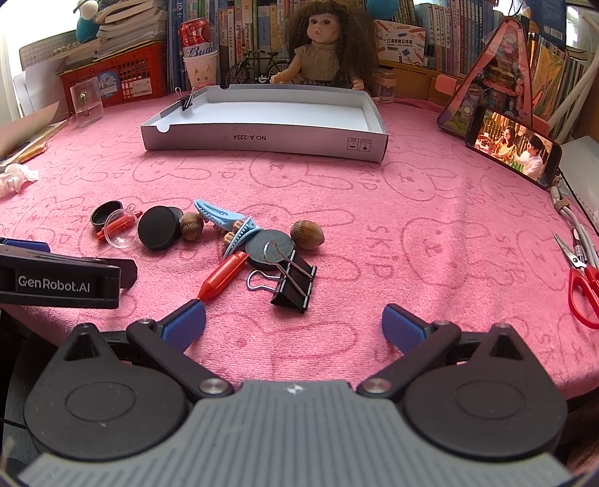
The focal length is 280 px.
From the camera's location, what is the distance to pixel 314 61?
0.47m

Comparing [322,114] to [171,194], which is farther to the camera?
[322,114]

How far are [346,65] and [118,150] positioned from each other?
426mm

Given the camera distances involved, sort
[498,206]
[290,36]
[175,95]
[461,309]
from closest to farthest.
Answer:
[461,309] → [498,206] → [290,36] → [175,95]

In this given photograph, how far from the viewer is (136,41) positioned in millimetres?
455

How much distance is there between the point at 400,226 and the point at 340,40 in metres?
0.42

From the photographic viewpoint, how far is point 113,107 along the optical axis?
1.814ft

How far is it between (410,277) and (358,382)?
0.281 ft

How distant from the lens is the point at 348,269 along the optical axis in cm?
18.6

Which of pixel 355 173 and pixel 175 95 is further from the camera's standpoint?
pixel 175 95

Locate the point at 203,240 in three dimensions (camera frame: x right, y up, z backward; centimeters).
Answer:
(-6.9, -0.1, -20.1)

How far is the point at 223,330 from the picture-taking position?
0.15m

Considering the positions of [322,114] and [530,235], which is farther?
[322,114]

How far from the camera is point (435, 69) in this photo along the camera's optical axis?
0.50 metres

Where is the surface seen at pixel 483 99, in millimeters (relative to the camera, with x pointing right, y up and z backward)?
(315, 235, -349)

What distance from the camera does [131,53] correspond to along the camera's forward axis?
1.588 ft

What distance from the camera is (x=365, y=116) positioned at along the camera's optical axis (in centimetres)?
42.0

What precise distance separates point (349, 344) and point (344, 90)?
44.4 centimetres

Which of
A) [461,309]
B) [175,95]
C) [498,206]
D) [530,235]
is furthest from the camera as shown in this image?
[175,95]

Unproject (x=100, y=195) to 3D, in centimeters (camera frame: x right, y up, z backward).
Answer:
(-21.2, 4.8, -24.6)

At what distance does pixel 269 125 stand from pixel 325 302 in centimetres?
20.6

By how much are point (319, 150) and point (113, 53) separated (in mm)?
625

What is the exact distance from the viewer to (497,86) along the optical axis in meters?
0.32
